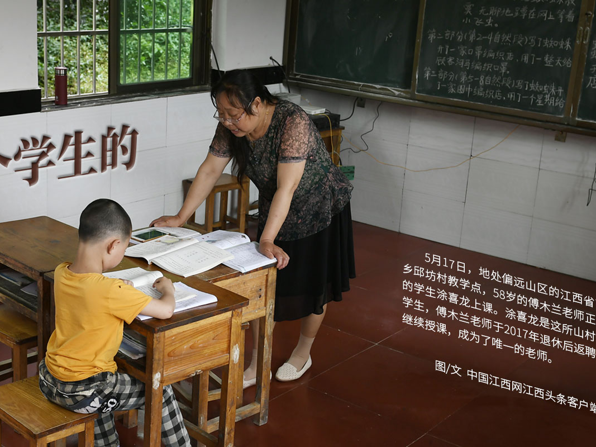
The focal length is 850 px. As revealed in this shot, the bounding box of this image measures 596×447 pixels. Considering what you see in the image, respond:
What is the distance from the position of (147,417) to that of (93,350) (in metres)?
0.30

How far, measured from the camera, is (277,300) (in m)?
3.51

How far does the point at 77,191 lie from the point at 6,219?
49cm

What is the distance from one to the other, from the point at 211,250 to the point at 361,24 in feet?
10.2

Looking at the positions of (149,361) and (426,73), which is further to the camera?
(426,73)

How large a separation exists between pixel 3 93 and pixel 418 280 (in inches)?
104

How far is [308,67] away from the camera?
608 cm

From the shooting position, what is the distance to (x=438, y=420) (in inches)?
140

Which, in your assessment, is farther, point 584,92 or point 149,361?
point 584,92

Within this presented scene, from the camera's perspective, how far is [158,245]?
10.2 feet

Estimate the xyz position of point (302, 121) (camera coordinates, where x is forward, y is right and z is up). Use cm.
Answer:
(327, 2, 39)

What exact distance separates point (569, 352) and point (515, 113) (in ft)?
5.11

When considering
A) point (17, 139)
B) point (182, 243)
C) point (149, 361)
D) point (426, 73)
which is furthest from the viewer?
point (426, 73)

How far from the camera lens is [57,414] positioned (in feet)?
8.12

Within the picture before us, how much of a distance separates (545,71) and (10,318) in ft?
11.2

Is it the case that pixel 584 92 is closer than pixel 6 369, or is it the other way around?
pixel 6 369

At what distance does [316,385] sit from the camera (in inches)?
149

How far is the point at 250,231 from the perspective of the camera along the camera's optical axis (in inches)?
231

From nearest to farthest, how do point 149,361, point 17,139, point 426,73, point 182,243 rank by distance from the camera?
point 149,361, point 182,243, point 17,139, point 426,73

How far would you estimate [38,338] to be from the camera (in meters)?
2.97

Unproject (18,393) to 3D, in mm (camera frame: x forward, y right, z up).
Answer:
(2572, -871, -530)

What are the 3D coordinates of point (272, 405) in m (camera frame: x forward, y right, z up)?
(3.57, -0.11, -0.76)

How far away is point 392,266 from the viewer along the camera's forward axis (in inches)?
213
